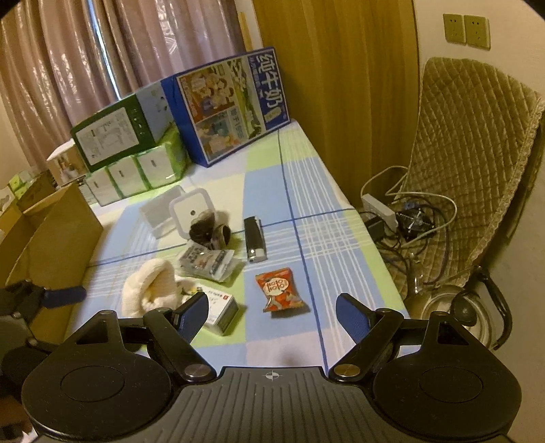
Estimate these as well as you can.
Depth estimate for the point at <257, 420>, please. Measure in inches. 1.6
Which is the more faraway one, the tabletop seen at <266, 170> or the red snack packet seen at <280, 290>? tabletop
Where along the depth axis is the point at <322, 394>, counting from the camera in inches? 1.9
If you stretched a string from the point at <322, 394> straight to the red snack packet seen at <280, 290>, how long would it be in inches? 8.5
What's the 3D distance the tabletop seen at <266, 170> to the cardboard box seen at <51, 239> in inches? 16.6
Distance from camera: which is greater, the cardboard box seen at <51, 239> or the point at <77, 232>? point at <77, 232>
